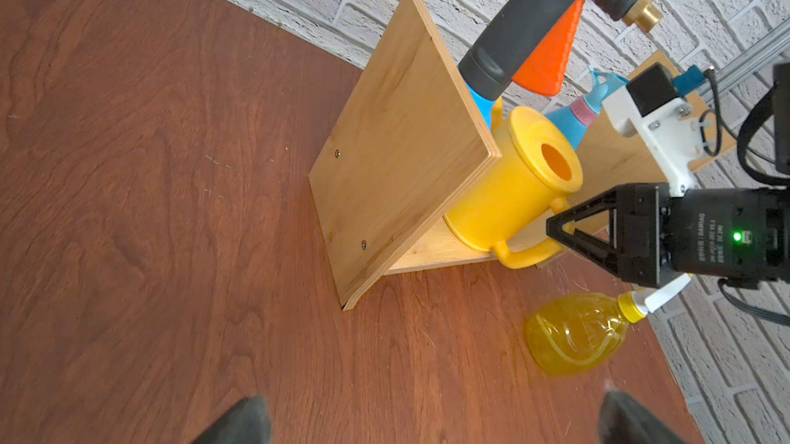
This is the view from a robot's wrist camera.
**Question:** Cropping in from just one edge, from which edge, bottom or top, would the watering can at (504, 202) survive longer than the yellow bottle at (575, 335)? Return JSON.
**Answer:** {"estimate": "bottom"}

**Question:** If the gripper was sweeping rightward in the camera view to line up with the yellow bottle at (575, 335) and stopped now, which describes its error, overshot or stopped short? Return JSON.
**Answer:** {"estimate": "stopped short"}

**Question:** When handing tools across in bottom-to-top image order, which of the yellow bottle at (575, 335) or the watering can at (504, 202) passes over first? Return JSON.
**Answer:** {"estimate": "the yellow bottle"}

